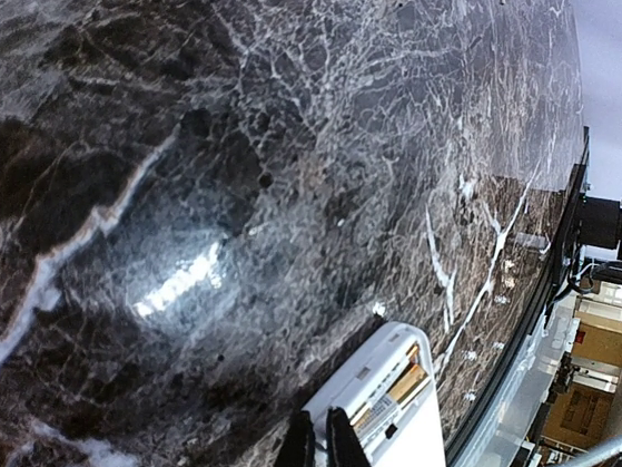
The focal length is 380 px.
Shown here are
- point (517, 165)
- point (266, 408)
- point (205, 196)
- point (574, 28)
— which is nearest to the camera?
point (205, 196)

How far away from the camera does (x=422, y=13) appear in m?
0.114

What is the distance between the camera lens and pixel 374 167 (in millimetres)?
108

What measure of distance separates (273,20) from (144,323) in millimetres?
69

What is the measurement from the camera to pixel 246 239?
82 millimetres

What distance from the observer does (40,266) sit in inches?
2.07

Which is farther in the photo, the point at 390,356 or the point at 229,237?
the point at 390,356

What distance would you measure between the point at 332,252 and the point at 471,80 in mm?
106

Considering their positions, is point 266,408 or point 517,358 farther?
point 517,358

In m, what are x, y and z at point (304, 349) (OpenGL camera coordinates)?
(-0.002, -0.032, -0.102)

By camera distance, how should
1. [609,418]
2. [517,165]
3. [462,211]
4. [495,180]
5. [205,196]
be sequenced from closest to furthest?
[205,196]
[462,211]
[495,180]
[517,165]
[609,418]

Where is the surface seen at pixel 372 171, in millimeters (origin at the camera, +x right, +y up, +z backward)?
(18, 18, -108)

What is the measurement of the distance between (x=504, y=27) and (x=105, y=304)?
222 millimetres

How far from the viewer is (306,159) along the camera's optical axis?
90mm

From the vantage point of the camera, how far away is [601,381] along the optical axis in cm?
362.2

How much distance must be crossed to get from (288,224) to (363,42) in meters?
0.055

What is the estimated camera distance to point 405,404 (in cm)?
11.8

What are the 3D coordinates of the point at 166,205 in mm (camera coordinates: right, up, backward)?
(-27, 5, -68)

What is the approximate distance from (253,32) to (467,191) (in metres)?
0.121

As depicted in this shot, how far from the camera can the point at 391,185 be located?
0.381 ft

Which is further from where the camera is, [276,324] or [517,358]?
[517,358]

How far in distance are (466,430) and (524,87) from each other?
248mm

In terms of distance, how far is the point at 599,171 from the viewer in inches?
20.44
